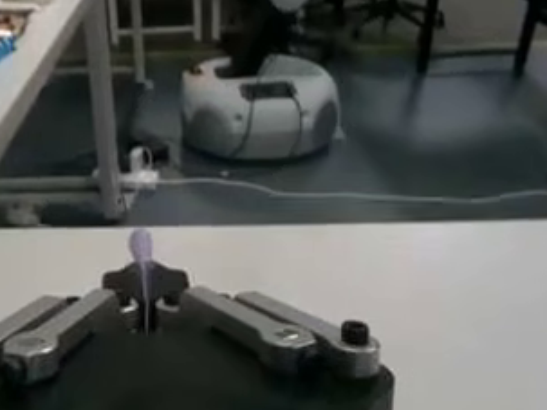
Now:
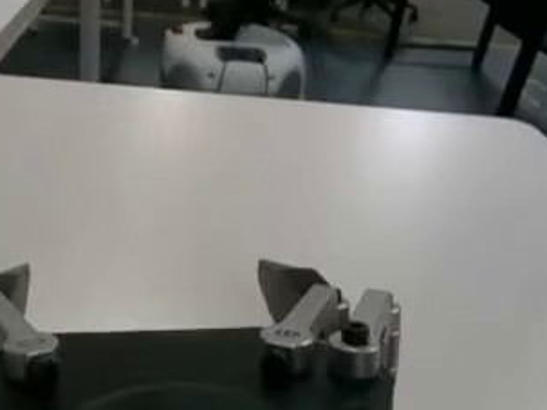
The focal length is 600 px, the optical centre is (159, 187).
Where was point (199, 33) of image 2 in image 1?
[219, 71]
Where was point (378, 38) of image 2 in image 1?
[405, 50]
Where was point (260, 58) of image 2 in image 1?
[290, 92]
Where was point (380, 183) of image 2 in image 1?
out of view
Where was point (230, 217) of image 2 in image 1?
out of view
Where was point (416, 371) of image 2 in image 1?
out of view
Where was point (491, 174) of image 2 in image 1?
out of view
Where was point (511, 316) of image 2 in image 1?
out of view
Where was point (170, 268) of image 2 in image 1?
out of view
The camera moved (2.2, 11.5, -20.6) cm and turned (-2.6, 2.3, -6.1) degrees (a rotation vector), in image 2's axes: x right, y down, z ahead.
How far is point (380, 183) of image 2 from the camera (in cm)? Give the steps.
Same point in image 1: out of view, so can't triangulate
Depth by eye ~ 48.7 cm
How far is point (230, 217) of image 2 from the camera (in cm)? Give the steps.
Same point in image 1: out of view, so can't triangulate
Depth by eye ~ 43.5 cm
